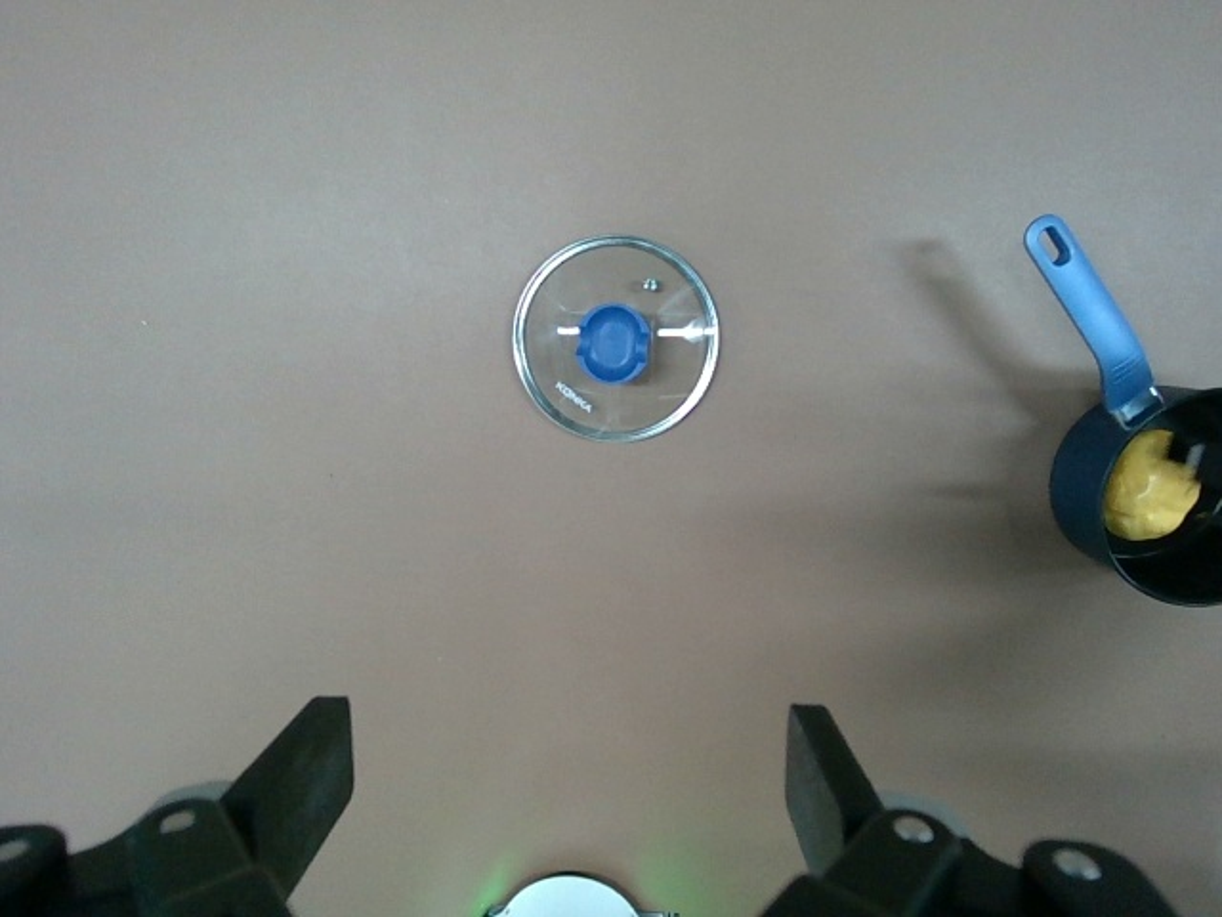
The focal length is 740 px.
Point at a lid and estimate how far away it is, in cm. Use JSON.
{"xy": [615, 342], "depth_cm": 56.5}
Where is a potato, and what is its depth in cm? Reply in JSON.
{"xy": [1150, 488], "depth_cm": 56.8}
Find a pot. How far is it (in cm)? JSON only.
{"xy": [1079, 501], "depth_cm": 58.0}
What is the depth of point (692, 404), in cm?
63.1
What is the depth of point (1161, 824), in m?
0.691
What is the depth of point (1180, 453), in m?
0.577
